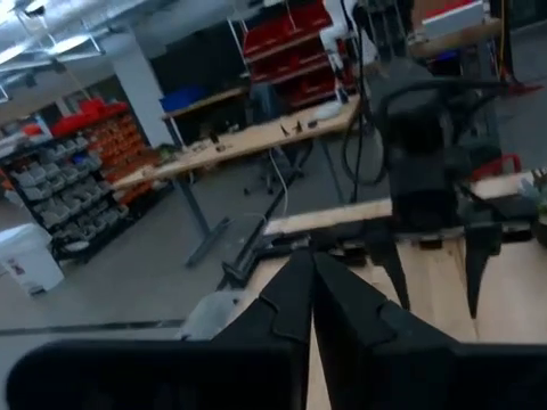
Say the depth of the spot at (215, 172). [meters]
=> 4.99
Say the depth of the spot at (135, 289). [meters]
=> 2.80
Say the depth of the spot at (68, 88). [meters]
=> 5.13
Say the depth of the spot at (269, 17). [meters]
=> 4.15
Say the depth of the spot at (250, 309). [meters]
=> 0.07
Say the depth of the spot at (164, 331). [meters]
=> 2.17
More than 9.4m between the camera and the spot at (221, 78)?
=> No.
